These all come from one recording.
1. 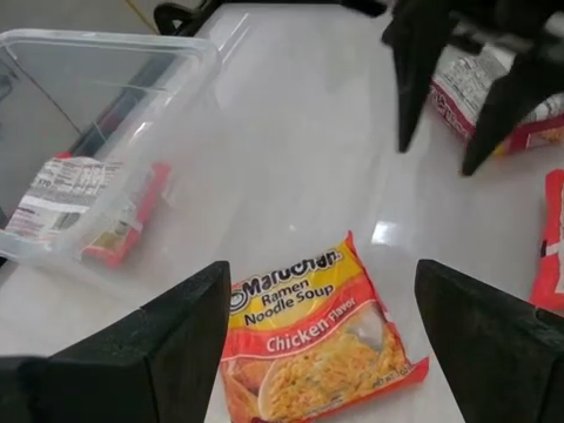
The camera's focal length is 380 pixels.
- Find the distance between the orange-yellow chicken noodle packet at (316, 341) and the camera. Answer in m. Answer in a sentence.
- The z-distance from the camera to the orange-yellow chicken noodle packet at (316, 341) is 0.252 meters.
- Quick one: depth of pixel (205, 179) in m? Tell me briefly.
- The range from the camera to pixel (205, 179) is 0.410 meters.
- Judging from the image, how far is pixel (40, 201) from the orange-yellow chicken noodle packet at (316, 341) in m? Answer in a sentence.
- The orange-yellow chicken noodle packet at (316, 341) lies at a distance from pixel (40, 201) of about 0.295 meters.
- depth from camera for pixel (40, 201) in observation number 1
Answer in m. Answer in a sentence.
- The distance from the camera to pixel (40, 201) in observation number 1 comes out to 0.367 meters.
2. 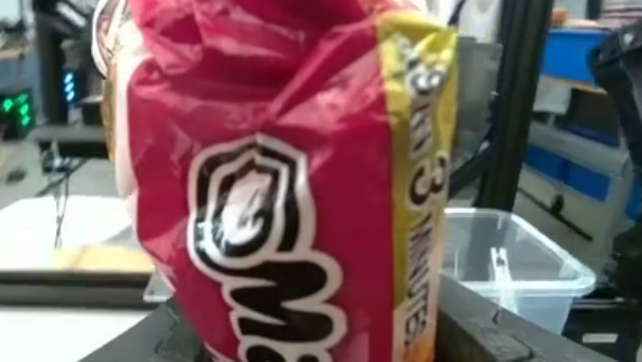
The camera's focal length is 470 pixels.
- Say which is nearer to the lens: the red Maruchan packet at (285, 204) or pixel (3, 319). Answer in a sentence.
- Depth-wise, of the red Maruchan packet at (285, 204) and pixel (3, 319), the nearer is the red Maruchan packet at (285, 204).
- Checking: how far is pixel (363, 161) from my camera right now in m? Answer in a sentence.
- Relative to the camera, pixel (363, 161) sits at a depth of 0.054 meters.
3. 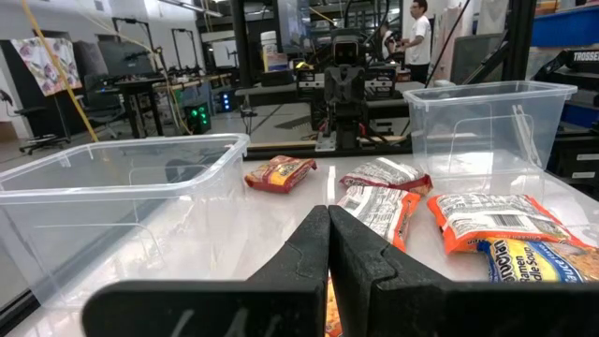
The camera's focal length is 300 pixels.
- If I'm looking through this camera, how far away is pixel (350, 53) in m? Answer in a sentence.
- From the viewpoint of this photo, pixel (350, 53) is 0.564 meters away.
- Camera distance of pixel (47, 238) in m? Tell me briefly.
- Pixel (47, 238) lies at roughly 0.289 meters from the camera.
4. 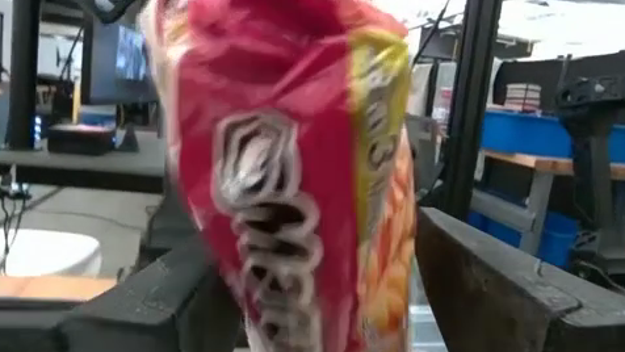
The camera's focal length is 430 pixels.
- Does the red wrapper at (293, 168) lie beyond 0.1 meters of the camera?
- No
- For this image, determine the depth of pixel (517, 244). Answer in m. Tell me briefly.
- Pixel (517, 244) lies at roughly 2.451 meters from the camera.
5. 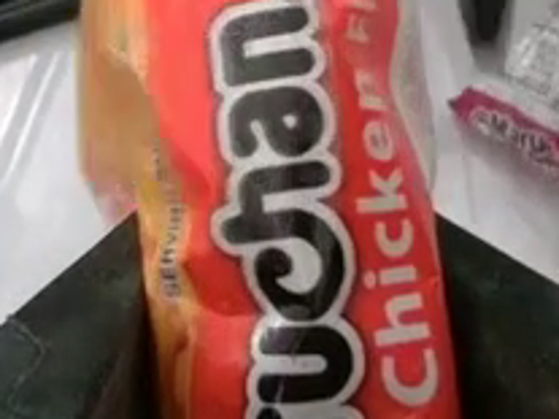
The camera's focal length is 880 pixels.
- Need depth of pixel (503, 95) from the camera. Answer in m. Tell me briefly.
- Looking through the camera, pixel (503, 95) is about 0.335 meters away.
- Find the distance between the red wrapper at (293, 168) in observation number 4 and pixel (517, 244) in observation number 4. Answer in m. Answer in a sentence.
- The red wrapper at (293, 168) in observation number 4 and pixel (517, 244) in observation number 4 are 2.683 meters apart.
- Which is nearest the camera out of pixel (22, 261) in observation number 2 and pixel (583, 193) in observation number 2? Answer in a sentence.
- Of pixel (583, 193) in observation number 2 and pixel (22, 261) in observation number 2, the one nearer the lens is pixel (22, 261) in observation number 2.
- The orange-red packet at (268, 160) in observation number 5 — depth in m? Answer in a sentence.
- The camera depth at the orange-red packet at (268, 160) in observation number 5 is 0.078 meters.
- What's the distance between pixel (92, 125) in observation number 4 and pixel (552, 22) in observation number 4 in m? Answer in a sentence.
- The direct distance between pixel (92, 125) in observation number 4 and pixel (552, 22) in observation number 4 works out to 5.093 meters.
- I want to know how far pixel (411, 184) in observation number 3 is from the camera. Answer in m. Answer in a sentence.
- Relative to the camera, pixel (411, 184) in observation number 3 sits at a depth of 0.498 meters.
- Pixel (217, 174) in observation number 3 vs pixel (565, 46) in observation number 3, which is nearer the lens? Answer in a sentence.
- Between pixel (217, 174) in observation number 3 and pixel (565, 46) in observation number 3, the one closer to the camera is pixel (217, 174) in observation number 3.
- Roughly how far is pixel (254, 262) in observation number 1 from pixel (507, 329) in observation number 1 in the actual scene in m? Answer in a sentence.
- The direct distance between pixel (254, 262) in observation number 1 and pixel (507, 329) in observation number 1 works out to 0.279 meters.
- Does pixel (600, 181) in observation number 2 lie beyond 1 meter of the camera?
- Yes
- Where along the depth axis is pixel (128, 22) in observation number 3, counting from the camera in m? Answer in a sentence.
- Looking through the camera, pixel (128, 22) in observation number 3 is about 4.946 meters away.
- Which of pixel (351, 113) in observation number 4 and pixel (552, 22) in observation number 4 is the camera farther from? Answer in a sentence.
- Between pixel (351, 113) in observation number 4 and pixel (552, 22) in observation number 4, the greater distance from the camera belongs to pixel (552, 22) in observation number 4.
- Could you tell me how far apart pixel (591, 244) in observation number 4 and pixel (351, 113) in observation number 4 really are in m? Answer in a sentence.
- The 3D distance between pixel (591, 244) in observation number 4 and pixel (351, 113) in observation number 4 comes to 0.723 meters.
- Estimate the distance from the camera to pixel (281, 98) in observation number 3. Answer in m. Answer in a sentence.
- Looking through the camera, pixel (281, 98) in observation number 3 is about 1.134 meters away.
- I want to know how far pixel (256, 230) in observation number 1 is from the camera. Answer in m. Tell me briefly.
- Pixel (256, 230) in observation number 1 sits 0.356 meters from the camera.
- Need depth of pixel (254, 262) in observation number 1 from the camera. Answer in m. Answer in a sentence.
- The camera depth at pixel (254, 262) in observation number 1 is 0.337 meters.
